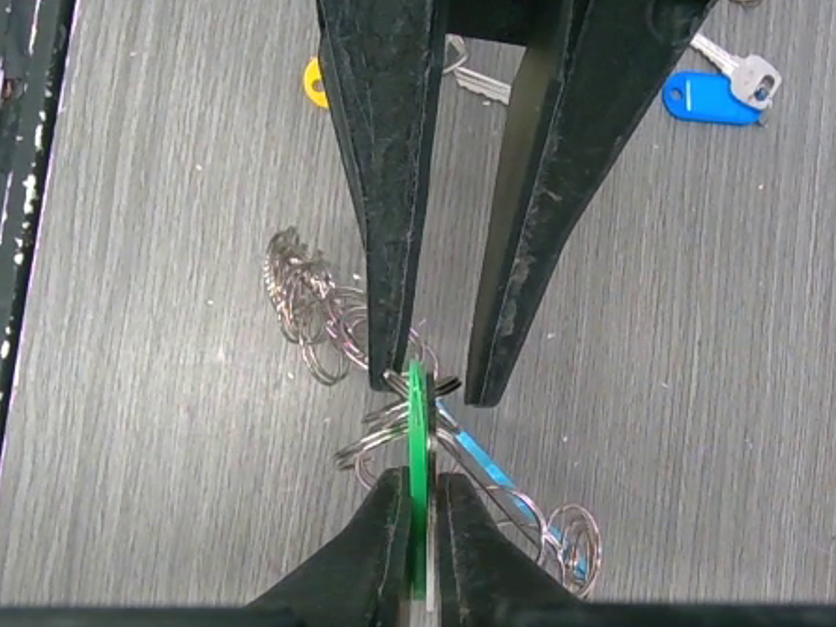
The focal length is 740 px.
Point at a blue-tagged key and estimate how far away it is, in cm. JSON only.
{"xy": [696, 96], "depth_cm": 32.7}
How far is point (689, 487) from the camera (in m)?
0.325
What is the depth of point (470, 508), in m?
0.119
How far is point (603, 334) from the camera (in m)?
0.322
